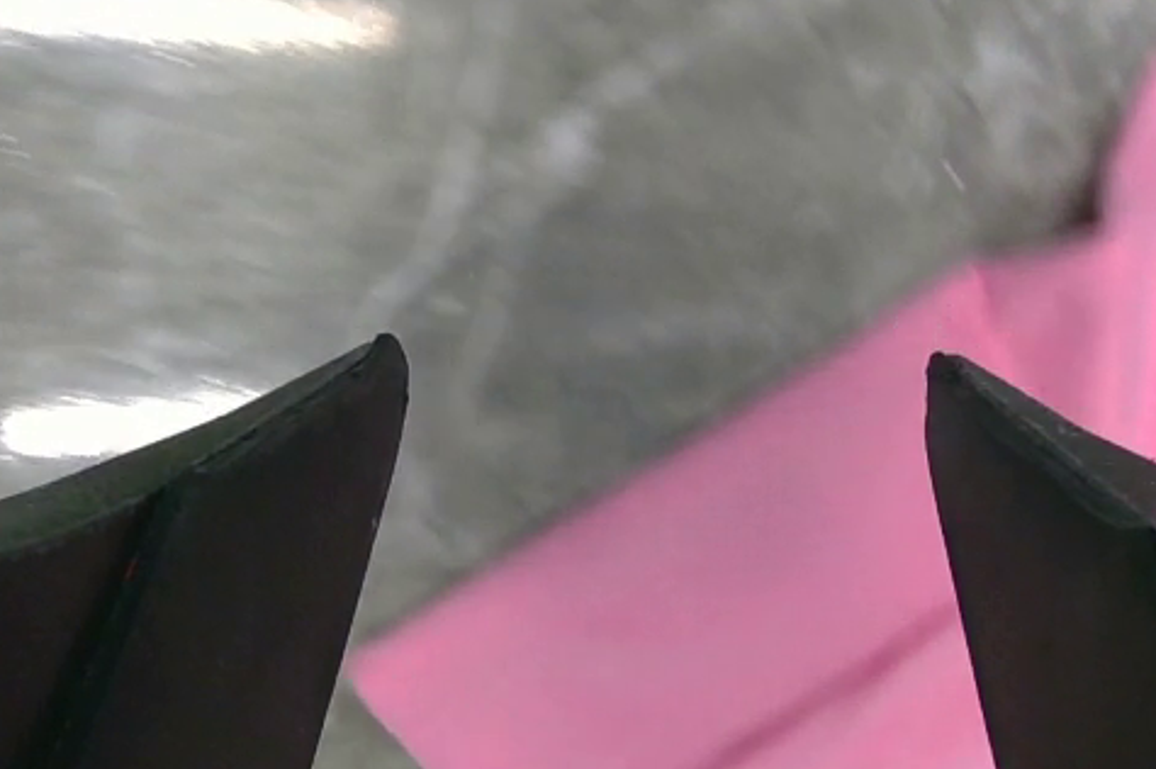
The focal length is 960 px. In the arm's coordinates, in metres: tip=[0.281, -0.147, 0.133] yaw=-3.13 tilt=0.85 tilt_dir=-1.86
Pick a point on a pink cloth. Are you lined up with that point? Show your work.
Pink cloth: pixel (721, 653)
Where the gripper would land if it went straight down: (544, 285)
Offset right in the picture ≈ 0.055 m
Offset up in the picture ≈ -0.117 m
Picture right, in the arm's axes = (cos(yaw), sin(yaw)) = (cos(-3.13), sin(-3.13)) = (-1.000, -0.012)
Picture up, in the arm's axes = (-sin(yaw), cos(yaw)) = (0.012, -1.000)
Move = offset right × picture right + offset up × picture up = 0.055 × (-1.000, -0.012) + (-0.117) × (0.012, -1.000) = (-0.056, 0.116) m
New position = tip + move = (0.281, -0.147) + (-0.056, 0.116) = (0.225, -0.031) m
Length of the move = √((-0.056)² + 0.116²) = 0.129 m
Lined up (within 0.02 m)? 0.129 ≥ 0.02, so no
